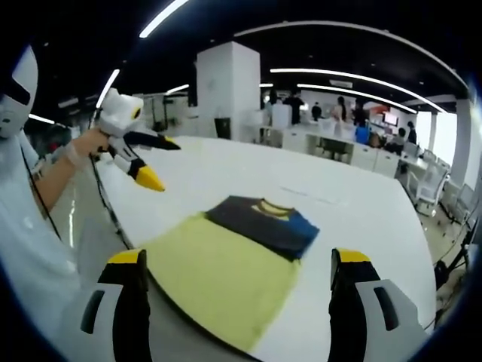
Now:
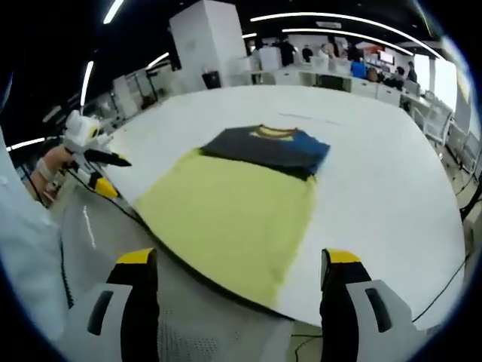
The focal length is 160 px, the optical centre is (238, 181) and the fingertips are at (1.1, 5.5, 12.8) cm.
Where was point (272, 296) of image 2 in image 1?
[251, 345]
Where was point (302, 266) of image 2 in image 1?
[277, 330]
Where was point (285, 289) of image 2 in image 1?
[262, 342]
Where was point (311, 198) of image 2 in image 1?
[294, 278]
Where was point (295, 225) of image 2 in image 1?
[277, 298]
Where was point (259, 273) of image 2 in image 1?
[243, 329]
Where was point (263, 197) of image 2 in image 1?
[255, 272]
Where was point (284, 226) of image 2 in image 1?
[267, 298]
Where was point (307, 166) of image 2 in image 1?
[295, 250]
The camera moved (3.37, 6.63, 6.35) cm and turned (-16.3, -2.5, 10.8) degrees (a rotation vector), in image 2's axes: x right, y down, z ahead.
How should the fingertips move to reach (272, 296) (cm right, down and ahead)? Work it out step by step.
In image 1: (251, 345)
Lens distortion: too large to triangulate
Depth ≈ 16.3 cm
Right of the camera ≈ 4.5 cm
Down from the camera ≈ 14.8 cm
From the fingertips = (right, down, depth) − fingertips = (4.5, 14.8, 16.3) − (1.1, 5.5, 12.8) = (3.4, 9.3, 3.5) cm
Between the fingers? no
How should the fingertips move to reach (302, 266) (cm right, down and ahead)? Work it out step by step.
In image 1: (277, 330)
Lens distortion: too large to triangulate
Depth ≈ 18.5 cm
Right of the camera ≈ 8.9 cm
Down from the camera ≈ 11.7 cm
From the fingertips = (right, down, depth) − fingertips = (8.9, 11.7, 18.5) − (1.1, 5.5, 12.8) = (7.8, 6.2, 5.7) cm
Between the fingers? no
